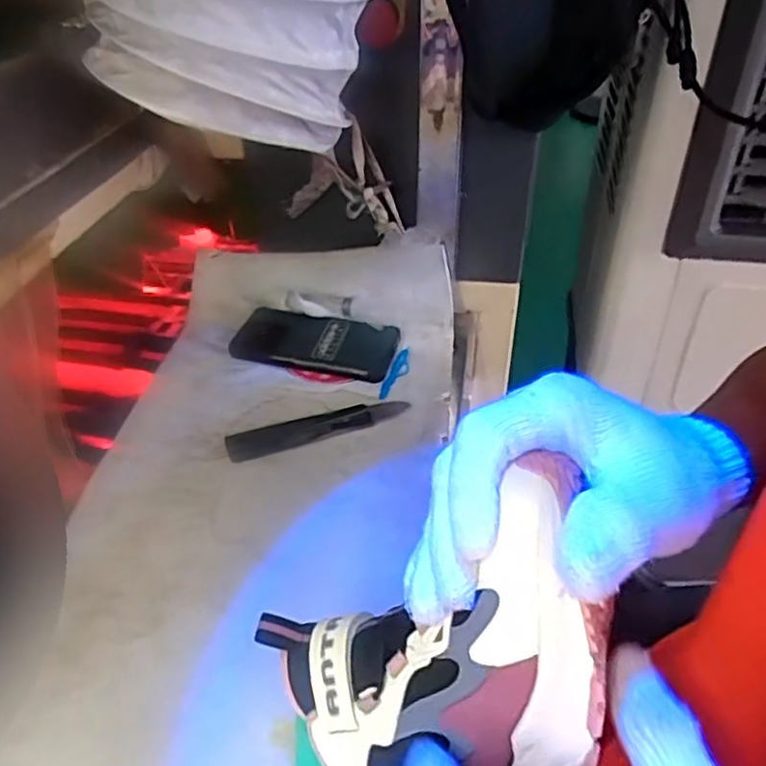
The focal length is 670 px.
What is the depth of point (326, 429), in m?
0.590
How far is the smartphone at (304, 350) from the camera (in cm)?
67.8
